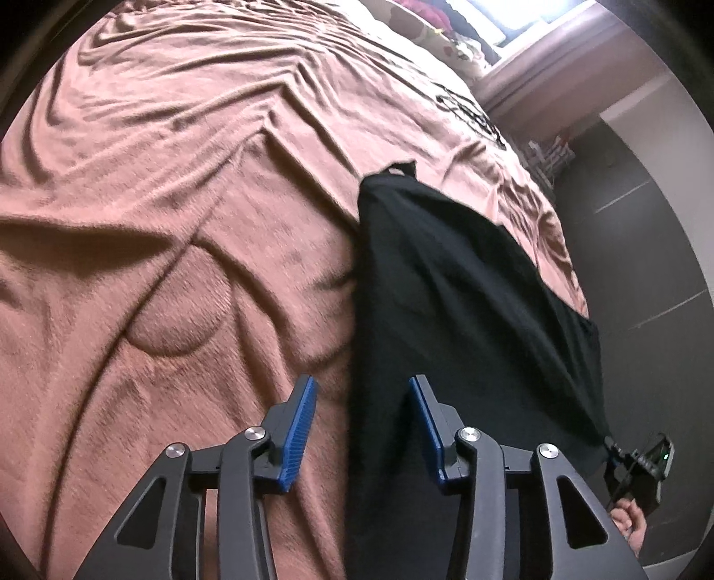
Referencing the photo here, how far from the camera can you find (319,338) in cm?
12.5

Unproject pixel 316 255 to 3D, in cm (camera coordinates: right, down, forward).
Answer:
(-2.2, -2.7, 14.0)

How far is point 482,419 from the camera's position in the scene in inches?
5.25

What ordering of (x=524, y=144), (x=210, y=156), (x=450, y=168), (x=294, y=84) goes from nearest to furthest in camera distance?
(x=210, y=156), (x=294, y=84), (x=450, y=168), (x=524, y=144)

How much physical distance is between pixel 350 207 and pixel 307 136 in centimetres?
7.2

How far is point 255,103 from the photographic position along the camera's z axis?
0.512 ft

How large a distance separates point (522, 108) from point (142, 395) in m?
1.749

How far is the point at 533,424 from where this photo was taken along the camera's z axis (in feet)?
0.480

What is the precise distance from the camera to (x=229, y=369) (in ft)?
0.323

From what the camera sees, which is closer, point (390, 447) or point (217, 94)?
point (390, 447)

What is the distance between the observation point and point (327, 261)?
14.3 cm

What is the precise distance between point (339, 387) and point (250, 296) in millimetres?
57

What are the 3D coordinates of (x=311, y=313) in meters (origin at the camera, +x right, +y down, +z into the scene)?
(-0.022, 0.003, 0.127)

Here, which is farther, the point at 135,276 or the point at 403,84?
the point at 403,84

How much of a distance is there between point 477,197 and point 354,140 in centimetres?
19.0

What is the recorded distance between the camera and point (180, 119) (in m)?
0.117

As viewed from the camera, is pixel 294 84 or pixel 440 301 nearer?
pixel 440 301

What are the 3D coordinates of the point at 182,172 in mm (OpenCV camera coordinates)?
(-92, -71, 108)

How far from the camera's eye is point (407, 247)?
0.150 metres

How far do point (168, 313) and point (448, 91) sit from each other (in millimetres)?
788

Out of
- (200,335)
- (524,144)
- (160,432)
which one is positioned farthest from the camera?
(524,144)

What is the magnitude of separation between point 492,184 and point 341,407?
1.338ft

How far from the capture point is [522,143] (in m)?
1.096
